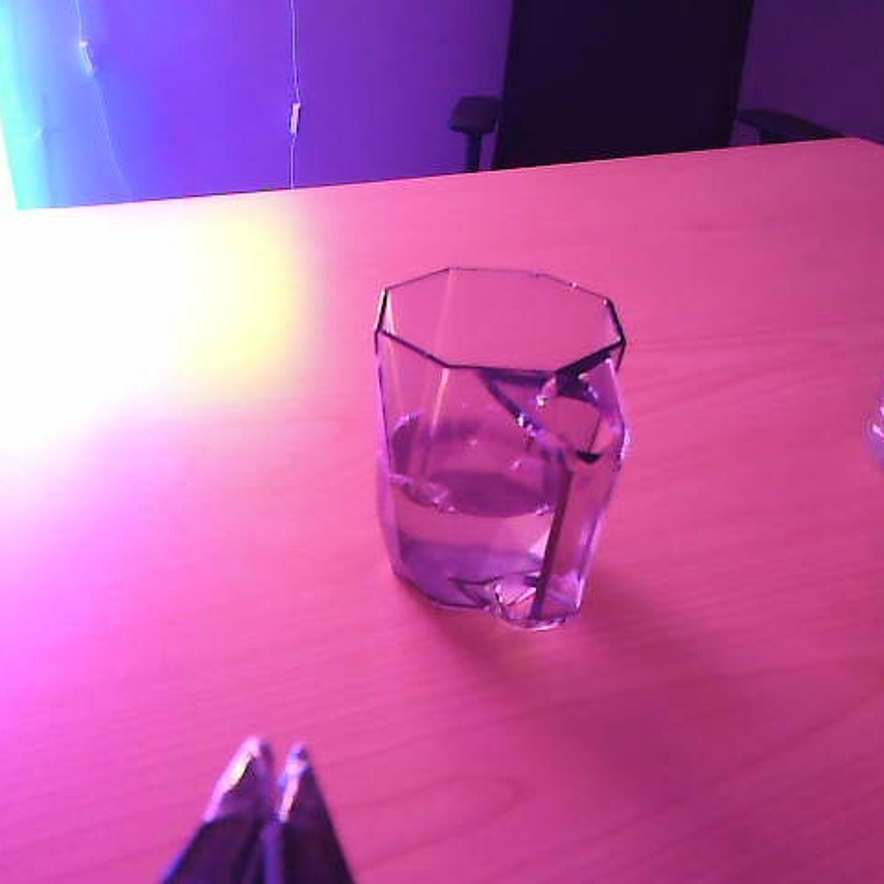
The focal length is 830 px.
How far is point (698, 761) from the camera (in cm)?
25.3
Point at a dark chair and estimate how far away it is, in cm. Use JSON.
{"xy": [621, 83], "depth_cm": 164.6}
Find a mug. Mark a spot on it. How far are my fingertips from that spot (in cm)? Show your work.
Where the fingertips would meet: at (278, 779), depth ≈ 9.5 cm
Mug: at (501, 444), depth ≈ 24.2 cm
Forward = object depth − fingertip depth = 24.2 − 9.5 = 14.7 cm
Right of the fingertips ≈ 5.0 cm
Down from the fingertips ≈ -3.8 cm
Straight-line distance = √(forward² + right² + down²) = √(14.7² + 5.0² + (-3.8)²) = 16.0 cm
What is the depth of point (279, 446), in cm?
39.1
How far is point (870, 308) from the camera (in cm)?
53.1
